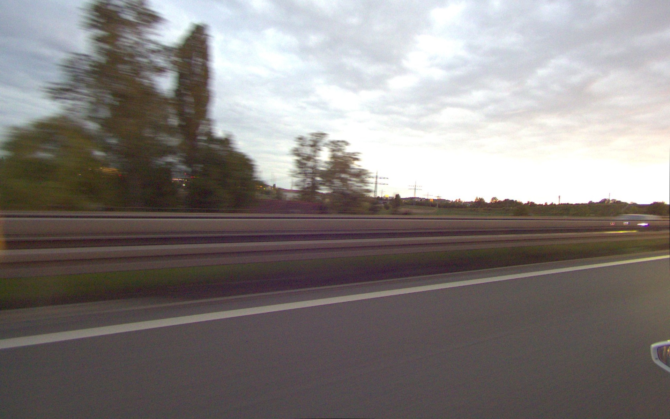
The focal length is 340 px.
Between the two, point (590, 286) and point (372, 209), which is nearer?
point (590, 286)

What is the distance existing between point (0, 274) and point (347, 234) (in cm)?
751

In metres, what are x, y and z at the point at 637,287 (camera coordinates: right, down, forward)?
(6.11, 1.48, 7.00)

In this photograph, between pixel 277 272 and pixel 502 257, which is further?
pixel 502 257

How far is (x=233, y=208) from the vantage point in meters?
48.3

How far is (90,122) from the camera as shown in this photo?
46081 millimetres

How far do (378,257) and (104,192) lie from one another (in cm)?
4343

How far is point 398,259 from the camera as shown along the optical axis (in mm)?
8404

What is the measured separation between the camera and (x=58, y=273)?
15.0 feet

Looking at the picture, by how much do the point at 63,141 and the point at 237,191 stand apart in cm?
1987

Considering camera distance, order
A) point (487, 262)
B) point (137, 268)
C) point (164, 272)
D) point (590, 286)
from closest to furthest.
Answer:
point (137, 268) → point (164, 272) → point (590, 286) → point (487, 262)

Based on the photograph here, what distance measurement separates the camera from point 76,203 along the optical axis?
36452 mm

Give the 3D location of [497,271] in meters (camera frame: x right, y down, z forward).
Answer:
(3.90, 1.39, 8.40)

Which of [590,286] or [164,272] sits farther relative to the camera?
[590,286]

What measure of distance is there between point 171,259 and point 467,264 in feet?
22.1

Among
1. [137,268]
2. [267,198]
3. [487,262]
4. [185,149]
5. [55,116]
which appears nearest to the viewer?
[137,268]

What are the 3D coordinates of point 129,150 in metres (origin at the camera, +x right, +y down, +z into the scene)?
(-28.00, -7.96, 46.20)

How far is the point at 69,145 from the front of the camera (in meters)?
45.5

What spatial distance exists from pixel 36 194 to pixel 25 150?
19.1 ft

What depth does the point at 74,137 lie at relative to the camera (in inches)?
1553

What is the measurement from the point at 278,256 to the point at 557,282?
591cm

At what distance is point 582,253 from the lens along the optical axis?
458 inches

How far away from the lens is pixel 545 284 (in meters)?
7.08
